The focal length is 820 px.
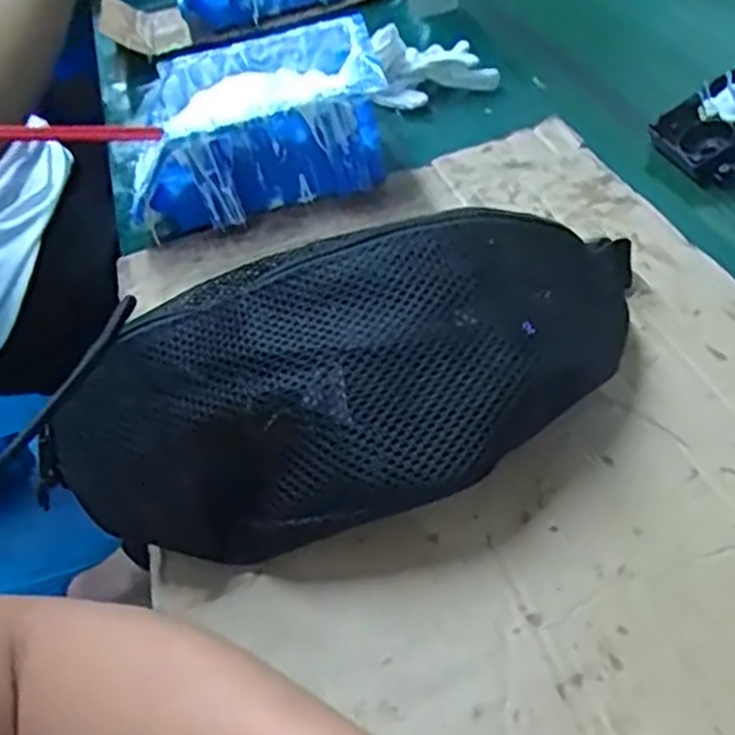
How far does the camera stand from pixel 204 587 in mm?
355

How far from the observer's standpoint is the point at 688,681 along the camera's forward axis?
293 mm

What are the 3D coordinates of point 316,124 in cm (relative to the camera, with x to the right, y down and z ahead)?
(-3.2, -15.1, 50.9)

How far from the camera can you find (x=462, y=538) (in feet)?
1.165

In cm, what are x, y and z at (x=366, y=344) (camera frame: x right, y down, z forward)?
(0.0, -0.9, 33.2)

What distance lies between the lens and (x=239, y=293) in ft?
1.181

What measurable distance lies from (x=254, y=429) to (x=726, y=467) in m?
0.205

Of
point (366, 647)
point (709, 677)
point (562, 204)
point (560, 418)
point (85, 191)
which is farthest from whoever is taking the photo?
point (85, 191)

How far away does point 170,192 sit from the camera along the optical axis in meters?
0.542

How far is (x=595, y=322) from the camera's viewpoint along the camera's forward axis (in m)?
0.360

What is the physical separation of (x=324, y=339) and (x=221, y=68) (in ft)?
1.097

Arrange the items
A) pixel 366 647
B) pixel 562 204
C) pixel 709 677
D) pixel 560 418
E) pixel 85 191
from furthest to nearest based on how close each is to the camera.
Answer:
pixel 85 191 → pixel 562 204 → pixel 560 418 → pixel 366 647 → pixel 709 677

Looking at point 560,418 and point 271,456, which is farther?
point 560,418

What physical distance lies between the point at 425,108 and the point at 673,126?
193 millimetres

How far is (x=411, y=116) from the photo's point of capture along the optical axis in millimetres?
645

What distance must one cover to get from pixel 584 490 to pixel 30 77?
0.662 metres

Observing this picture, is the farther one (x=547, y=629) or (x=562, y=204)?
(x=562, y=204)

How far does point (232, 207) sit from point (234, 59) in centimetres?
11.7

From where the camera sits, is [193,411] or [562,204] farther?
[562,204]

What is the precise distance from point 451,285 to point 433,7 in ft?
1.662

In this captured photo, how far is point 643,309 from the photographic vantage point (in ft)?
1.426

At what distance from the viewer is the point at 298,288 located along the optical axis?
34.9cm

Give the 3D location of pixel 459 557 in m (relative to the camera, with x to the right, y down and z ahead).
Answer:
(0.039, 0.081, 0.347)
